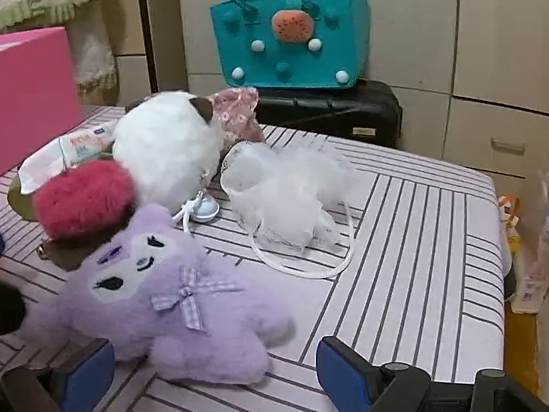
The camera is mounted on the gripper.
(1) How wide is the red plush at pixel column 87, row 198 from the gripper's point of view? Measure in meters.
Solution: 0.038 meters
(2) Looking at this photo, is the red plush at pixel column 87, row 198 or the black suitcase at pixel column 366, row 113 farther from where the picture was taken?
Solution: the black suitcase
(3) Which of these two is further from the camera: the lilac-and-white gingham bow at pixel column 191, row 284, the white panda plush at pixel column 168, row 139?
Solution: the white panda plush
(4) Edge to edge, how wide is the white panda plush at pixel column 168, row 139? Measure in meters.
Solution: 0.065 meters
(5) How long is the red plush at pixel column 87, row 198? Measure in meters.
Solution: 0.060 meters
